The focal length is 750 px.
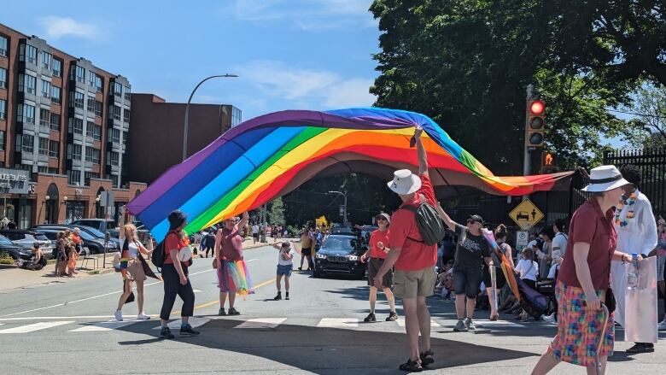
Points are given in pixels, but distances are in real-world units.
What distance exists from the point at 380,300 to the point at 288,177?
18.8 ft

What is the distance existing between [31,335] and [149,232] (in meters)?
2.29

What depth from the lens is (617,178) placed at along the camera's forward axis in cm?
598

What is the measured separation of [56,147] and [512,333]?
7312 centimetres

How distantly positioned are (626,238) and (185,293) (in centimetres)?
573

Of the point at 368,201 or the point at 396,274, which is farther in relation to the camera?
the point at 368,201

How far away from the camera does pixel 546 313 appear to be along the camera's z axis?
45.4 feet

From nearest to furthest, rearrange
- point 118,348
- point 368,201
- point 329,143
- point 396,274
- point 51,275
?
1. point 396,274
2. point 118,348
3. point 329,143
4. point 51,275
5. point 368,201

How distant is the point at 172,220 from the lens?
33.9 feet

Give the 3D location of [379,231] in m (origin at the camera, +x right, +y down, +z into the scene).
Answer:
(0.81, 0.76, 12.98)

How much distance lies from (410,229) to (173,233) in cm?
403

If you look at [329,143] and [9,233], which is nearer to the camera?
[329,143]

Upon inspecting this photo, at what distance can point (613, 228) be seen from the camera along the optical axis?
604 centimetres

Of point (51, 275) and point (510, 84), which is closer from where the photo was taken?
point (510, 84)

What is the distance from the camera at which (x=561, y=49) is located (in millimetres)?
21547

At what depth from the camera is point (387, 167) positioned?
48.8 ft

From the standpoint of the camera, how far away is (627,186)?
8.19 meters

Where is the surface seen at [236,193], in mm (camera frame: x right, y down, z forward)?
(-1671, 103, 12883)

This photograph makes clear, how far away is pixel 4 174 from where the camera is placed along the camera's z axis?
192ft

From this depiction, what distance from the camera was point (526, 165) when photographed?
1600 centimetres

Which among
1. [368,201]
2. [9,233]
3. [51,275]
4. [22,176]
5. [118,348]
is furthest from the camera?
[22,176]

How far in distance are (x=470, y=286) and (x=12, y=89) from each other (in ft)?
209

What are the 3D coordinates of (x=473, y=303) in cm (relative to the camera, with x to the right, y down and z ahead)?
(206, 171, 1097)
